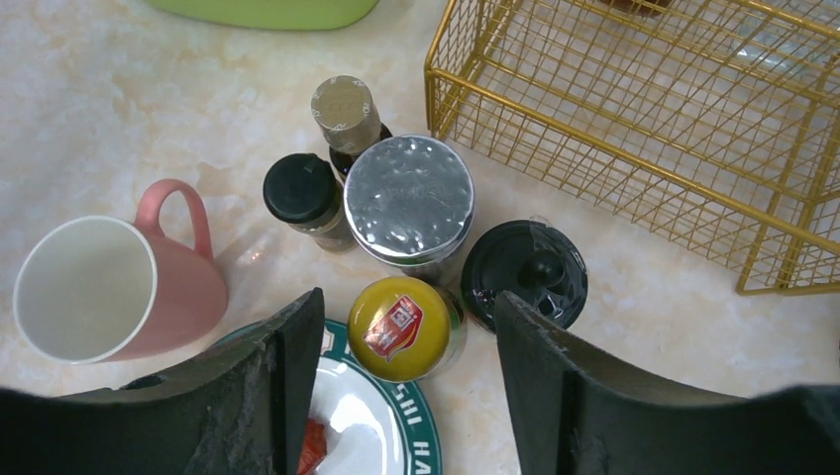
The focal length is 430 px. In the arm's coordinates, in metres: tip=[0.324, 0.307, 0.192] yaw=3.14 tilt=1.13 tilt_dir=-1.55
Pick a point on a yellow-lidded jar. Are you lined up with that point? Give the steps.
Yellow-lidded jar: at (406, 329)
Going straight down, the gripper lands at: (408, 299)
Offset right in the picture ≈ 0.000 m
Offset up in the picture ≈ -0.011 m
Picture right, in the arm's axes = (cos(yaw), sin(yaw)) = (cos(3.14), sin(3.14)) = (-1.000, 0.002)
Picture up, in the arm's axes = (-sin(yaw), cos(yaw)) = (-0.002, -1.000)
Move = offset right × picture right + offset up × picture up = 0.000 × (-1.000, 0.002) + (-0.011) × (-0.002, -1.000) = (0.000, 0.011) m
Goal = tip + move = (0.324, 0.307) + (0.000, 0.011) = (0.324, 0.318) m
Length of the move = √(0.000² + 0.011²) = 0.011 m
Lined up (within 0.02 m)? 0.011 < 0.02, so yes
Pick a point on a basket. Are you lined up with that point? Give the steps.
Basket: at (657, 104)
Going straight down, the gripper lands at: (408, 299)
Offset right in the picture ≈ 0.185 m
Offset up in the picture ≈ 0.173 m
Picture right, in the arm's axes = (cos(yaw), sin(yaw)) = (cos(3.14), sin(3.14)) = (-1.000, 0.002)
Picture up, in the arm's axes = (-sin(yaw), cos(yaw)) = (-0.002, -1.000)
Move = offset right × picture right + offset up × picture up = 0.185 × (-1.000, 0.002) + 0.173 × (-0.002, -1.000) = (-0.185, -0.173) m
Goal = tip + move = (0.324, 0.307) + (-0.185, -0.173) = (0.139, 0.134) m
Length of the move = √((-0.185)² + (-0.173)²) = 0.253 m
Lined up (within 0.02 m)? 0.253 ≥ 0.02, so no
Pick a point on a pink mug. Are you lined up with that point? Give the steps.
Pink mug: at (121, 292)
Going straight down, the gripper lands at: (408, 299)
Offset right in the picture ≈ -0.210 m
Offset up in the picture ≈ 0.022 m
Picture right, in the arm's axes = (cos(yaw), sin(yaw)) = (cos(3.14), sin(3.14)) = (-1.000, 0.002)
Picture up, in the arm's axes = (-sin(yaw), cos(yaw)) = (-0.002, -1.000)
Move = offset right × picture right + offset up × picture up = -0.210 × (-1.000, 0.002) + 0.022 × (-0.002, -1.000) = (0.210, -0.022) m
Goal = tip + move = (0.324, 0.307) + (0.210, -0.022) = (0.534, 0.285) m
Length of the move = √(0.210² + (-0.022)²) = 0.211 m
Lined up (within 0.02 m)? 0.211 ≥ 0.02, so no
